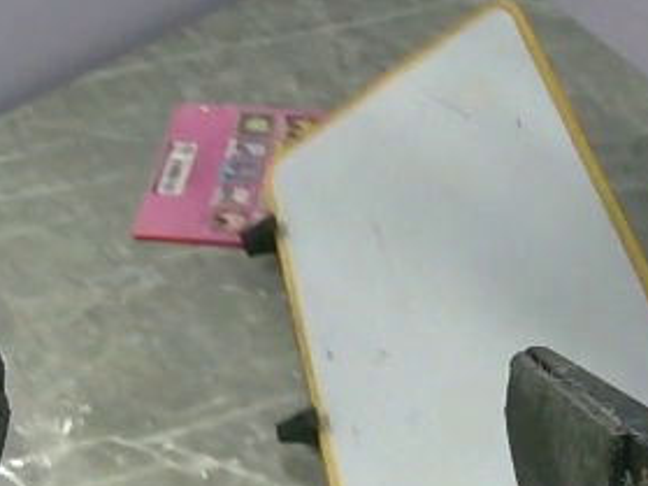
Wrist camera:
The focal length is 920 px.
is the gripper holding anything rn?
Nothing clearly held
How far away from the viewer does the point at pixel (x=472, y=282) sit?
0.518 metres
Let me check the distance from point (x=625, y=26) to the point at pixel (x=472, y=282).
0.315 metres
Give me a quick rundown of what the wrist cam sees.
A white panel with a yellow edge lies on a grey marbled surface, with two black pieces sticking out along its left side. A pink book-like item with small pictures and a barcode label is partly under or behind it. Dark gripper fingers show at the lower right and the left edge.
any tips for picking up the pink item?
Move the white panel clear first, then grip the pink item by a free edge.
What's the depth to point (x=389, y=445)?
0.513 metres
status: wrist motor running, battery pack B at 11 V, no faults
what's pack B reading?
11 V
